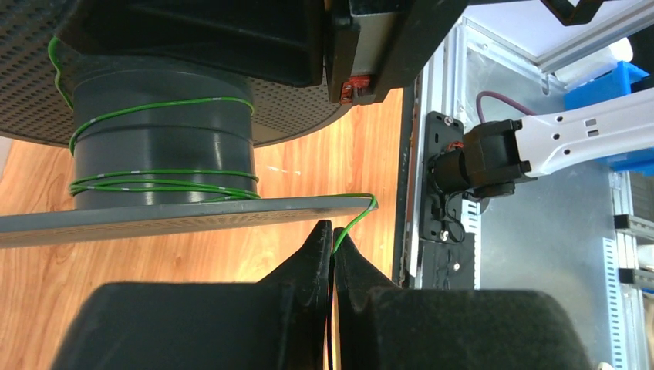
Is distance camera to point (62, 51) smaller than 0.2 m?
yes
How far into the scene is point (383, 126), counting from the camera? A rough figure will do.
48 cm
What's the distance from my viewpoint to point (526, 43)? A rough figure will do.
65 cm
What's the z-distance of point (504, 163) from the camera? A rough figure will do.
37 cm
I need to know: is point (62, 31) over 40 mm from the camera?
yes
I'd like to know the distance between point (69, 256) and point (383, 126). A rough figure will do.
39 cm
